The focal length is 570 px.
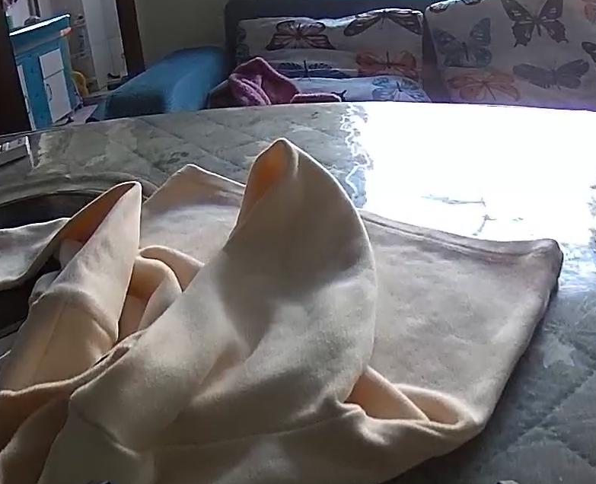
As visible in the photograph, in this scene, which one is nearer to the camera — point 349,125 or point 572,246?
point 572,246

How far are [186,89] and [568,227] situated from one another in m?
1.29

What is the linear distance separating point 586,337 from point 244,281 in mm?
173

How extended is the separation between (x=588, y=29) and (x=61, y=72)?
296.2 cm

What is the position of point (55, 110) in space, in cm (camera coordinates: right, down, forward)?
(-149.0, -86.8, 325.3)

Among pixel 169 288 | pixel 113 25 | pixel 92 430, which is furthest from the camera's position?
pixel 113 25

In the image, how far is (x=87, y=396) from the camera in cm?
16.6

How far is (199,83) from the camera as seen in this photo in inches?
62.40

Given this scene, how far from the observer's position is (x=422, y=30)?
1.75 metres

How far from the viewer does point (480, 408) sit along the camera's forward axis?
0.683 feet

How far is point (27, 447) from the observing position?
17.0 cm

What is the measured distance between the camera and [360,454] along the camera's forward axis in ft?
0.61

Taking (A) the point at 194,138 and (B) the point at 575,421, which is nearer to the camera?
(B) the point at 575,421

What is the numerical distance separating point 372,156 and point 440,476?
0.33m

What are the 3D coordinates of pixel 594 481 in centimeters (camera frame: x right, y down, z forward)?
(11.5, 8.7, 18.2)

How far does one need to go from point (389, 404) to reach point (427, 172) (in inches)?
10.71

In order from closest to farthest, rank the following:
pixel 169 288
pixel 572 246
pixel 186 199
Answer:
1. pixel 169 288
2. pixel 572 246
3. pixel 186 199

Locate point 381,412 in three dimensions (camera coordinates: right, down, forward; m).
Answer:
(0.033, 0.066, 0.212)

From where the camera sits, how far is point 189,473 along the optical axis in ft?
0.61

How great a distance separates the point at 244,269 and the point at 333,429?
0.341ft

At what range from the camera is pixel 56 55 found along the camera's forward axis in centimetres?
320.0

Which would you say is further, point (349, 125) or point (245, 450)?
point (349, 125)

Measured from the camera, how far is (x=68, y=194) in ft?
1.57
